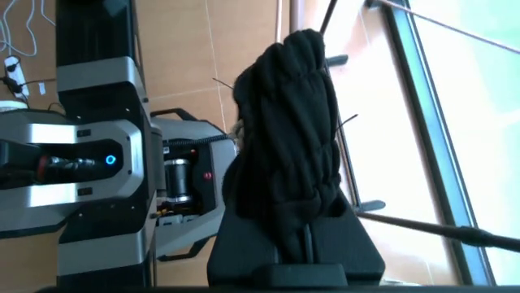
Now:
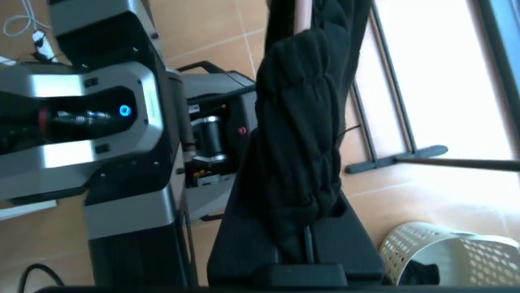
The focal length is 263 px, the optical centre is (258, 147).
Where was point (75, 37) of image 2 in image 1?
[75, 94]
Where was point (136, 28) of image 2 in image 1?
[130, 93]
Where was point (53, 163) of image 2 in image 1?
[37, 202]
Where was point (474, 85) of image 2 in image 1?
[406, 151]
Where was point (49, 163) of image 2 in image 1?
[34, 202]
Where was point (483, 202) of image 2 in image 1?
[414, 252]
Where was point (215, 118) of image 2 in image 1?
[183, 161]
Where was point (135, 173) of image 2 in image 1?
[112, 216]
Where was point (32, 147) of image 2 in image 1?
[20, 187]
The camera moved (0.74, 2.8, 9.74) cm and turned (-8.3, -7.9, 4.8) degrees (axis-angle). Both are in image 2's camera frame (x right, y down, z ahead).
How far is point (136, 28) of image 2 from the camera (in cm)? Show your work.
Same point in image 1: (130, 93)
Lens distortion: small
With the camera's turn undone = (130, 93) rotated by (8.3, 7.9, -4.8) degrees = (163, 66)
Shift in y = 66 − 28 = 38 px
Pixels from centre = 66 − 147 = -81 px
Depth = (focal length × move down − pixels from centre × move ahead) ÷ shift = (263 × 2.8 − (-81) × 9.74) ÷ 38 = (736.4 − (-788.94)) ÷ 38 = 1525.34 ÷ 38 = 40.1 cm
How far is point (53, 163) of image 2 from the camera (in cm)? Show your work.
Same point in image 1: (37, 202)
Lens distortion: small
With the camera's turn undone = (37, 202) rotated by (8.3, 7.9, -4.8) degrees = (100, 175)
Shift in x = 100 − 53 = 47 px
Pixels from centre = 100 − 258 = -158 px
Depth = (focal length × move right − pixels from centre × move ahead) ÷ shift = (263 × 0.74 − (-158) × 9.74) ÷ 47 = (194.62 − (-1538.92)) ÷ 47 = 1733.54 ÷ 47 = 36.9 cm
